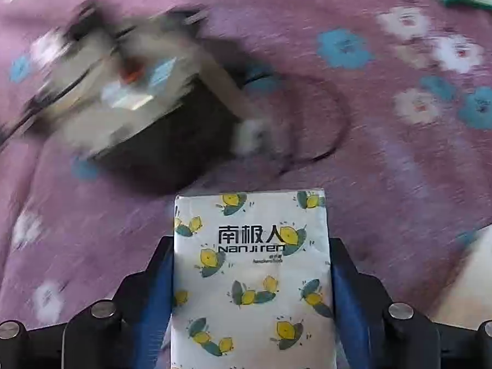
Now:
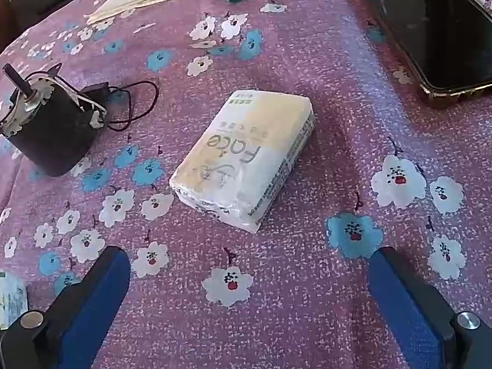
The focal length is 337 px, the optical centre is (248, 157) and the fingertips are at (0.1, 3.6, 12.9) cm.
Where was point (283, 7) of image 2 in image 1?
out of view
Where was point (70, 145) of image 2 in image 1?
[179, 166]
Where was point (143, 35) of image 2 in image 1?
out of view
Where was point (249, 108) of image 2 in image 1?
out of view
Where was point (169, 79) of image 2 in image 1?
[364, 104]
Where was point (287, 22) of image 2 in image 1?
out of view
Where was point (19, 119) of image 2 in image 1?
[104, 111]
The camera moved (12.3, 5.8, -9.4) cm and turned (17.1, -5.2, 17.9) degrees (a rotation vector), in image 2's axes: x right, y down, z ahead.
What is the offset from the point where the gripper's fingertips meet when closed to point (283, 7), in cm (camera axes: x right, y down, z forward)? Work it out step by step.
In image 1: out of view, so can't triangulate
Depth by eye: about 23.8 cm
Right of the camera: about 2.6 cm
Down from the camera: about -11.4 cm
From the fingertips = (right, down, depth) - fingertips = (2.6, -11.4, 23.8) - (0.1, 3.6, 12.9) = (2.5, -15.0, 10.9) cm
Between the fingers? no
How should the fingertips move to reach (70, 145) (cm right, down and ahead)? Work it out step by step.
In image 1: (179, 166)
Lens distortion: too large to triangulate
Depth by eye: about 21.7 cm
Right of the camera: about -12.8 cm
Down from the camera: about -0.9 cm
From the fingertips = (right, down, depth) - fingertips = (-12.8, -0.9, 21.7) - (0.1, 3.6, 12.9) = (-12.9, -4.5, 8.8) cm
Between the fingers? no
